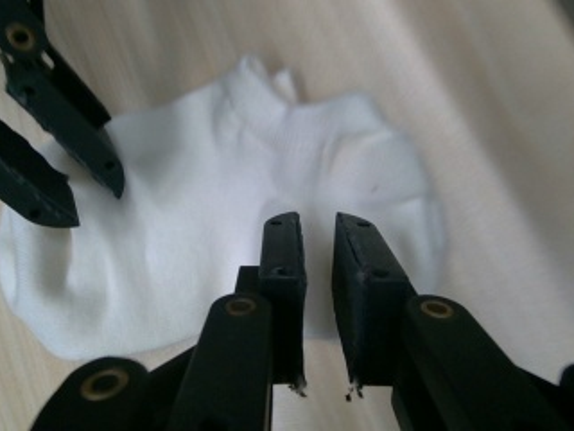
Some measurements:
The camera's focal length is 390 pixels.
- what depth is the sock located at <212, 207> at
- It's 5.1in away.
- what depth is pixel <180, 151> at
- It's 5.6in away.
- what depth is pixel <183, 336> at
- It's 5.0in away.
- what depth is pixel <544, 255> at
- It's 5.2in away.
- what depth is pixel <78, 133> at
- It's 4.2in away.
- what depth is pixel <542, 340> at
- It's 5.2in away.
